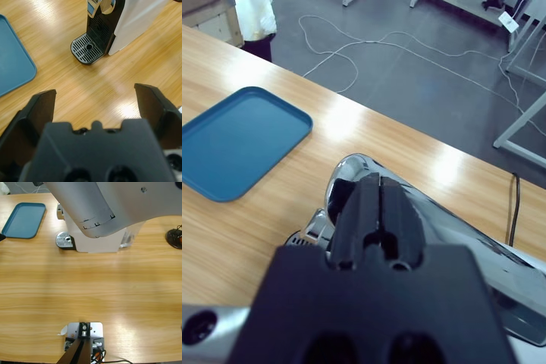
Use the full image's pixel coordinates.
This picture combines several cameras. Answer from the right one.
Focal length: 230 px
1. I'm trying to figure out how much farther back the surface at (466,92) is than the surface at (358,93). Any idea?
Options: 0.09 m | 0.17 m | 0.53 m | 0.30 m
0.30 m
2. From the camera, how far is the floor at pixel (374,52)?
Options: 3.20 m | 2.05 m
2.05 m
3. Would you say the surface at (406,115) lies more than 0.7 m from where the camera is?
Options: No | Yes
Yes
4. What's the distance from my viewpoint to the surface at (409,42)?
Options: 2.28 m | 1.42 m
2.28 m
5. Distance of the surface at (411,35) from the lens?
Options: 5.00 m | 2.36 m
2.36 m
